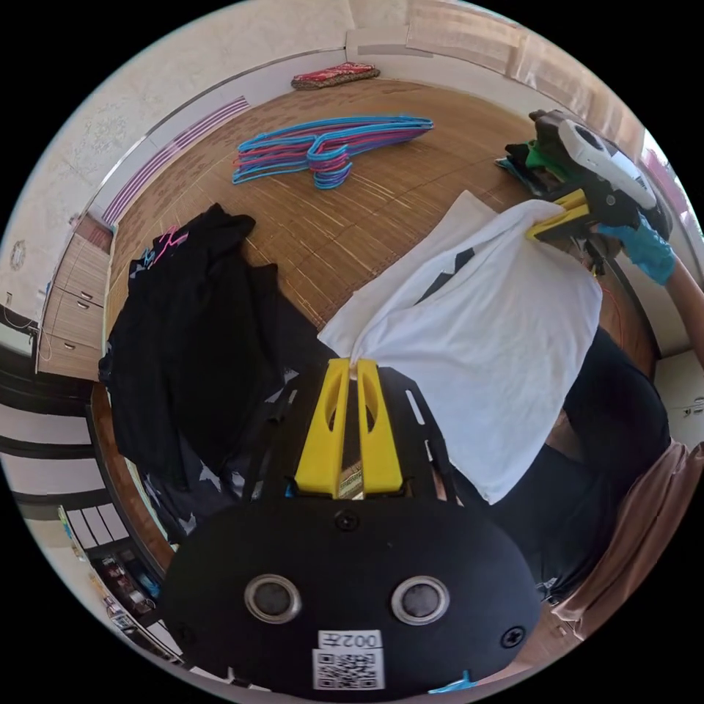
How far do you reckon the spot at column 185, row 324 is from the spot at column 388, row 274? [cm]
approx 35.5 centimeters
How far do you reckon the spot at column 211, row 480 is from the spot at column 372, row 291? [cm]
approx 38.3 centimeters
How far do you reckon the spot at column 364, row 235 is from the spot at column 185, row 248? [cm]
approx 38.1 centimeters
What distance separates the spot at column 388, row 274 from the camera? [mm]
I'd say 272 millimeters.
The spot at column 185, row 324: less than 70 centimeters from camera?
yes
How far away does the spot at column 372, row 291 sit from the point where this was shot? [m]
It's about 0.267 meters away.
